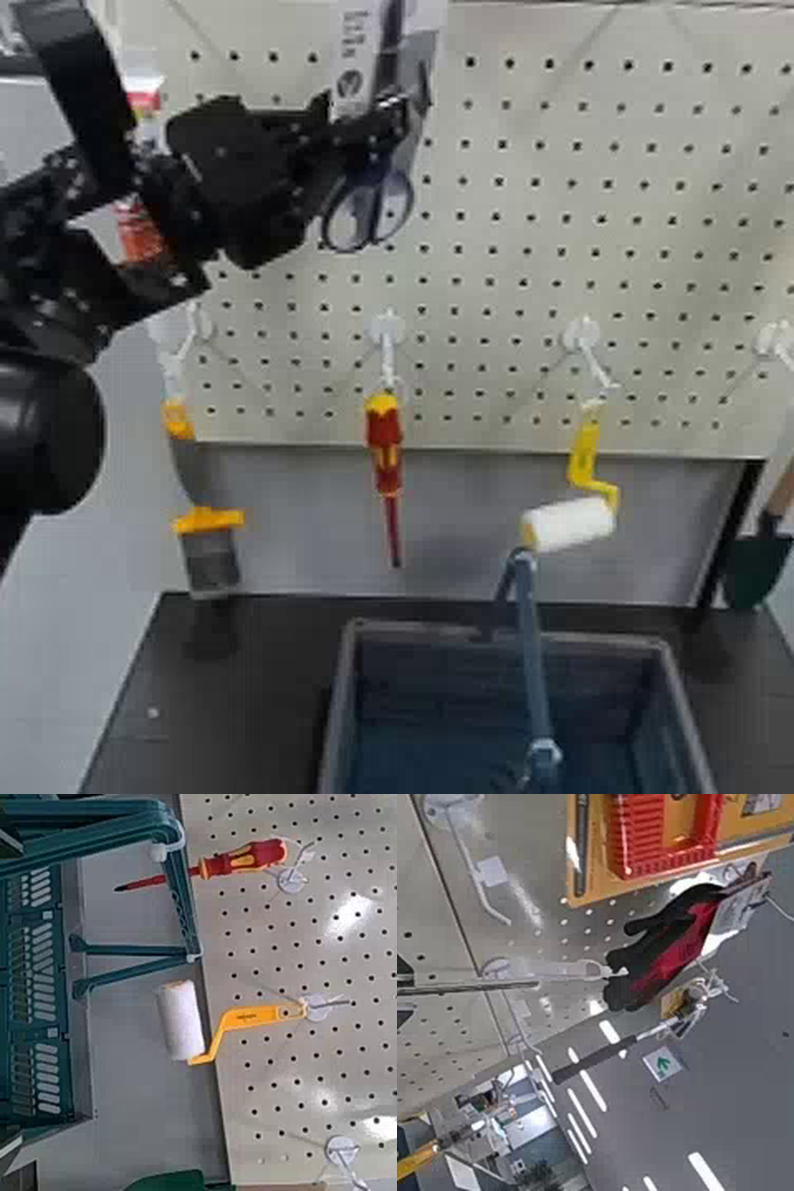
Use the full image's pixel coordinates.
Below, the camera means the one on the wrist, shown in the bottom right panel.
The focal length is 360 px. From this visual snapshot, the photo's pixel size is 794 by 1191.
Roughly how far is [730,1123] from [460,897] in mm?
2637

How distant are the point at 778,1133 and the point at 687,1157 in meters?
1.354

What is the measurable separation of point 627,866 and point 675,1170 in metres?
3.907

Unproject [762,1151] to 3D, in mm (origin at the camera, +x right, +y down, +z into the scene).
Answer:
(1020, 993, 2312)

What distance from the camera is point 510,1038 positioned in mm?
491

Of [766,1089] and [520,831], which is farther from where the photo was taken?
[766,1089]

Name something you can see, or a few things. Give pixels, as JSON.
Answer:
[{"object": "wire hook", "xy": [546, 967]}]

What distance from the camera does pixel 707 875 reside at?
0.437 m

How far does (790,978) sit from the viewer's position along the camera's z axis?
1.623 metres

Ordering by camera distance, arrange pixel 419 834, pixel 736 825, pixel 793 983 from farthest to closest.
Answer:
1. pixel 793 983
2. pixel 736 825
3. pixel 419 834

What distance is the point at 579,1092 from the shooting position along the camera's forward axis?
4918 mm

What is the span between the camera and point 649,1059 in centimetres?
295.1

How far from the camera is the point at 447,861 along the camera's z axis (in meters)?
0.241

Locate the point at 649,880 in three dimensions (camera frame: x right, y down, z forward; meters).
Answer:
(0.035, -0.074, 0.243)

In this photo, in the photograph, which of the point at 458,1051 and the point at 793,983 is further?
the point at 793,983

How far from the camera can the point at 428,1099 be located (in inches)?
19.77

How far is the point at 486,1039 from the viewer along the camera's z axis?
0.458 meters

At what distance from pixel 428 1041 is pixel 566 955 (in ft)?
0.605
